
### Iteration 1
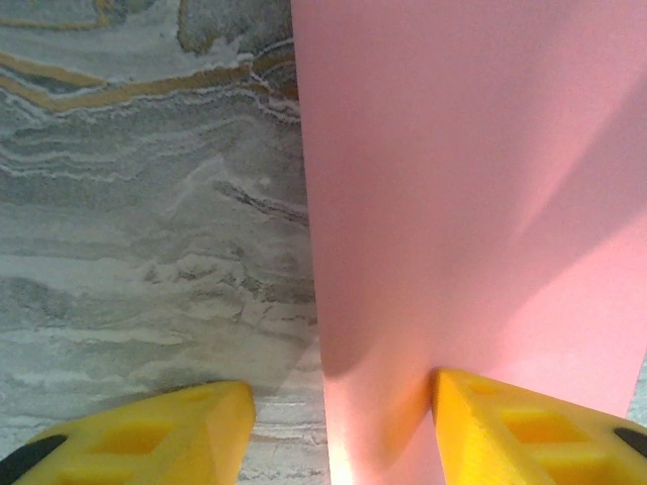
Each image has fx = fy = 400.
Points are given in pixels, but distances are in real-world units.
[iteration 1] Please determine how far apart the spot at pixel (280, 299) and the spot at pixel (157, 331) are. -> 26 millimetres

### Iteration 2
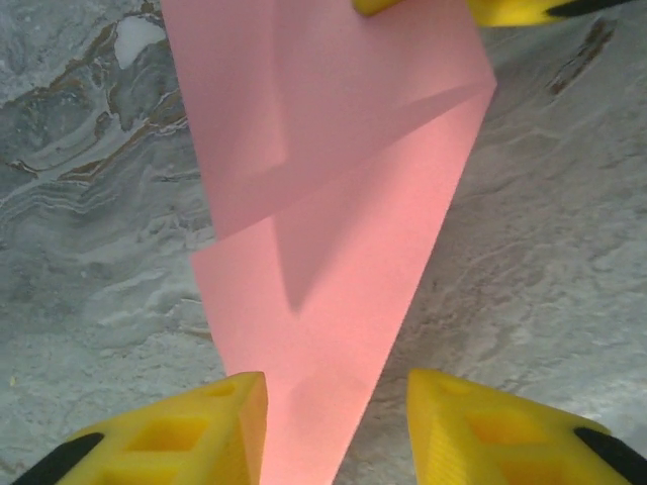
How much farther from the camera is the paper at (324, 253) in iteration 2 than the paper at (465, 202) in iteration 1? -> 43 millimetres

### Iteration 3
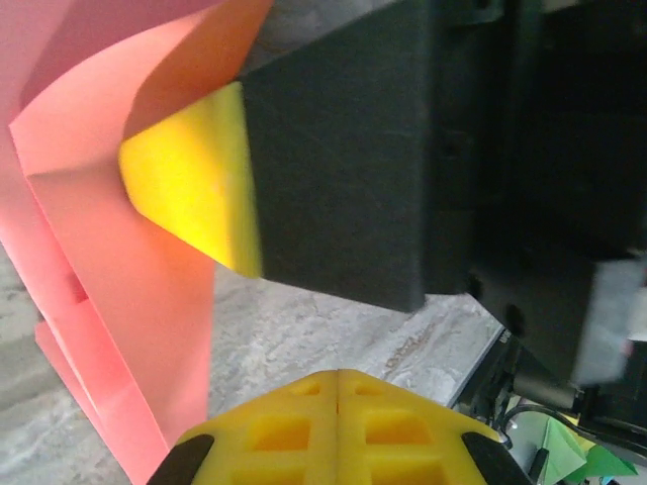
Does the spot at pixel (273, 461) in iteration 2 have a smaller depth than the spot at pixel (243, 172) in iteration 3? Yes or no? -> No
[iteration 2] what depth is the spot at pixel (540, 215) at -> 110 millimetres

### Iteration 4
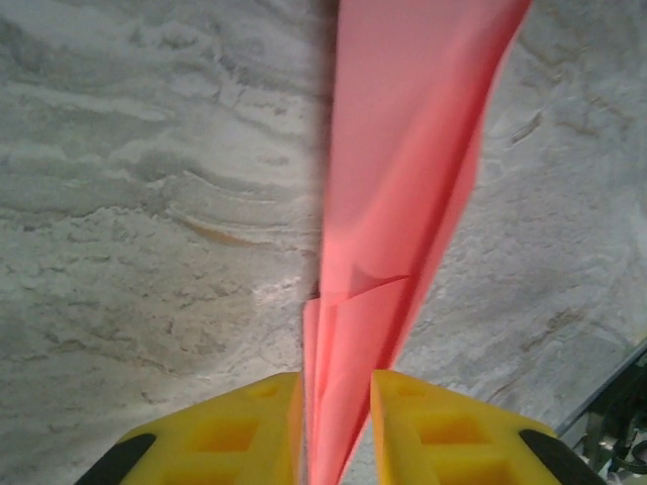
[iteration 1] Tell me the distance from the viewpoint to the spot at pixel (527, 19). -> 70 millimetres
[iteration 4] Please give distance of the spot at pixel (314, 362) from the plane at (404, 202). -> 60 millimetres
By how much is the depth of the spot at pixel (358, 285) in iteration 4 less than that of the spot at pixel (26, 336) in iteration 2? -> 24 millimetres
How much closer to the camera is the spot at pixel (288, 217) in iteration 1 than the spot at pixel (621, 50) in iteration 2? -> 30 millimetres
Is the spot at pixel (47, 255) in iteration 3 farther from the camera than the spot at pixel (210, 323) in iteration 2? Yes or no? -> No
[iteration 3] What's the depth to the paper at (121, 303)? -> 97 millimetres
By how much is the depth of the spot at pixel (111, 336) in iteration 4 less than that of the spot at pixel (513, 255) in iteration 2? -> 23 millimetres
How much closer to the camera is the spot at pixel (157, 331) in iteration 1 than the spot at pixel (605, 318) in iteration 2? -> 25 millimetres
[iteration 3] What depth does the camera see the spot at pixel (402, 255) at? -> 75 millimetres
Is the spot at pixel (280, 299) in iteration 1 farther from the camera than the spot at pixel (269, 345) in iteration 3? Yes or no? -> No
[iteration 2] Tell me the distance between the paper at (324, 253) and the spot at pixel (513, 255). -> 55 millimetres
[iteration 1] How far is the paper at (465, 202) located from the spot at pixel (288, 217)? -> 37 millimetres
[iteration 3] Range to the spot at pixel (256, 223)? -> 71 millimetres
